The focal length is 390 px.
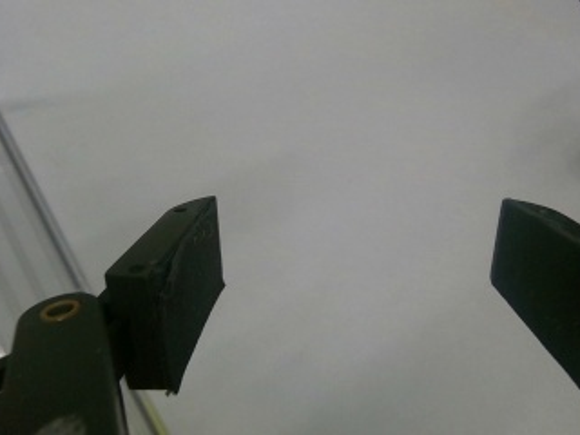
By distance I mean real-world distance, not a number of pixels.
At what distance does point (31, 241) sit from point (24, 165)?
4.1cm

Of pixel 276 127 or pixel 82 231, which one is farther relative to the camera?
pixel 276 127

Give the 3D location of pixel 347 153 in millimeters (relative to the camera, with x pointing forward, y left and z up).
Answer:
(256, -38, 42)

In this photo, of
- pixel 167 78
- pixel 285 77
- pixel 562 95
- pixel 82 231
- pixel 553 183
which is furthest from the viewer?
pixel 562 95

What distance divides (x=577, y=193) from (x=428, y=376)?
0.21 metres

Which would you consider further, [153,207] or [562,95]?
[562,95]

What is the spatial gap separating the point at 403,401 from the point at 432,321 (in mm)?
48

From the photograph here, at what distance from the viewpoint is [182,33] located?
0.857 feet

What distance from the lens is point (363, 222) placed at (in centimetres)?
23.8

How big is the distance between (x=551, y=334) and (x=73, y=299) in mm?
96

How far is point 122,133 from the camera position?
0.22 meters

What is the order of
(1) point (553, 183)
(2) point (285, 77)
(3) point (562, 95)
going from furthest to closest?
1. (3) point (562, 95)
2. (1) point (553, 183)
3. (2) point (285, 77)

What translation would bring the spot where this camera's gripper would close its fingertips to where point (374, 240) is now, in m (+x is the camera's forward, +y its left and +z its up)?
(0.123, -0.033, -0.007)

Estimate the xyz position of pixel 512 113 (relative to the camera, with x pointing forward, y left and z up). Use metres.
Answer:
(0.321, -0.189, 0.089)

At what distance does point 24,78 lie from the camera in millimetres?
220

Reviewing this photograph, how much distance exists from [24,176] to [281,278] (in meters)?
0.14

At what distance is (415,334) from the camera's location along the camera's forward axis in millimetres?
216

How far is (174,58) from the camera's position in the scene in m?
0.25

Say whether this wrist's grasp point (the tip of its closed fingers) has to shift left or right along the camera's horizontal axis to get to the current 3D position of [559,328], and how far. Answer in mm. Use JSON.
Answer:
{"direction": "right", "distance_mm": 40}

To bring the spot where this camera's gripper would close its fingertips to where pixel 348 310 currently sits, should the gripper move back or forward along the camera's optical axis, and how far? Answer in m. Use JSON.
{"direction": "forward", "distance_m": 0.101}

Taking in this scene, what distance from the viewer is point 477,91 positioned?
1.046 ft

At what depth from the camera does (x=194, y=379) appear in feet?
0.59

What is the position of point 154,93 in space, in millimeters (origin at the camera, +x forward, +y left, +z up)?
(237, 80, 74)

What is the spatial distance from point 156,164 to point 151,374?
16.6 cm

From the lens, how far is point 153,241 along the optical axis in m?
0.08

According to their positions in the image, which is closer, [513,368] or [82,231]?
[82,231]

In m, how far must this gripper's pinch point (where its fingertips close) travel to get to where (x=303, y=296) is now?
0.10
